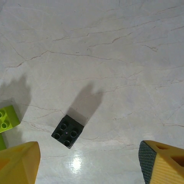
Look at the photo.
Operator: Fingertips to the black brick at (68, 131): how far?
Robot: 11.1 centimetres.
